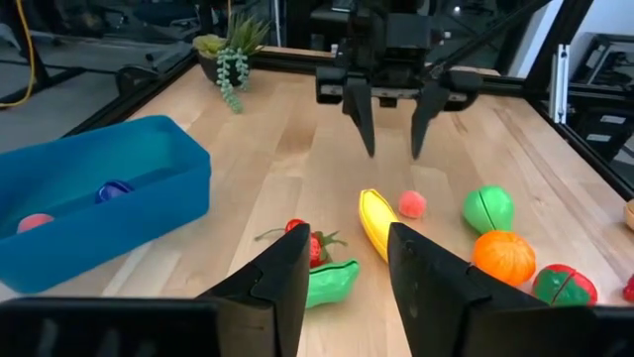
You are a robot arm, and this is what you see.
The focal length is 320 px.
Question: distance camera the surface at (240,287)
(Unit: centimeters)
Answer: 6.3cm.

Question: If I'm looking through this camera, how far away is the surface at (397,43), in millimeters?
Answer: 310mm.

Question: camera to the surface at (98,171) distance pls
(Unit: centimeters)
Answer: 35.2cm.

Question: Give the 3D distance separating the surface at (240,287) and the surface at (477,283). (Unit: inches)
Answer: 1.9in.

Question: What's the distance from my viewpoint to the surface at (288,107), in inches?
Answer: 21.8in.

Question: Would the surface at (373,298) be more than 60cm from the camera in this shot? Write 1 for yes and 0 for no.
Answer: 0

